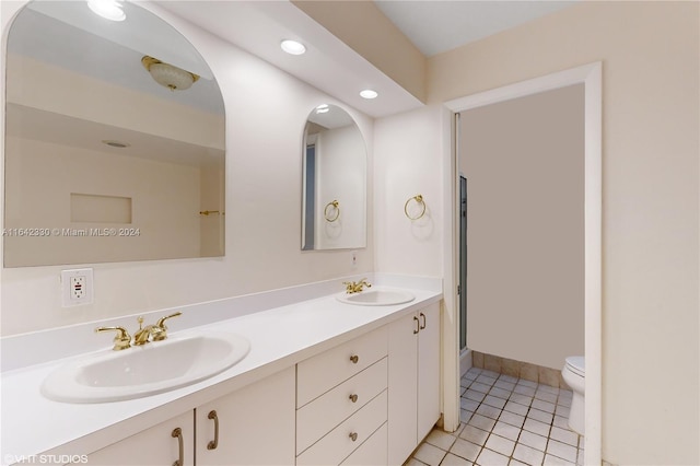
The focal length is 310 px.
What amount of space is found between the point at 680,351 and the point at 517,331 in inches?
55.4

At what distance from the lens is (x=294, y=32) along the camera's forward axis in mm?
1309

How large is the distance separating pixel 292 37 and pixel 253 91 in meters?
0.31

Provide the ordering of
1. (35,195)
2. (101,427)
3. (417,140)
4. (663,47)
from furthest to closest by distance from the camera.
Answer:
(417,140), (663,47), (35,195), (101,427)

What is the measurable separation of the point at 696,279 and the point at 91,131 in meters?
2.45

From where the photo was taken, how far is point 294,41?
54.4 inches

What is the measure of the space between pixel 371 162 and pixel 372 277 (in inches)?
33.9

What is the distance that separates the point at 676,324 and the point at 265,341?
1.79 meters

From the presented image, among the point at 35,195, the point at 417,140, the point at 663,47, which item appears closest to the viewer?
the point at 35,195

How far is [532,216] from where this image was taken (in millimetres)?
2676

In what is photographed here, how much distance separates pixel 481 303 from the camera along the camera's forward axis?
293cm

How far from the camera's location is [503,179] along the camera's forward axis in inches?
110

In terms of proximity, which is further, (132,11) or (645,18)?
(645,18)

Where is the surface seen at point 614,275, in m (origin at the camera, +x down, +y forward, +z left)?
(0.21, 1.52, -1.30)

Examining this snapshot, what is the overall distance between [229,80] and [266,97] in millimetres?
207

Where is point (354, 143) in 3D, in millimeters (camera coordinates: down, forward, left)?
(-629, 2178, -35)

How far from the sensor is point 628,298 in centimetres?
148

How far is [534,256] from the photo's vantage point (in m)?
2.67

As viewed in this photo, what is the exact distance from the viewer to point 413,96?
1974mm

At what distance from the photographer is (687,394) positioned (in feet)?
4.48

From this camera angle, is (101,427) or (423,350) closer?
(101,427)

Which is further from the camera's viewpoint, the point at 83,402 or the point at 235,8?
the point at 235,8

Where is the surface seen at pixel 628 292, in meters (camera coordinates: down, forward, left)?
(0.29, 1.48, -1.34)
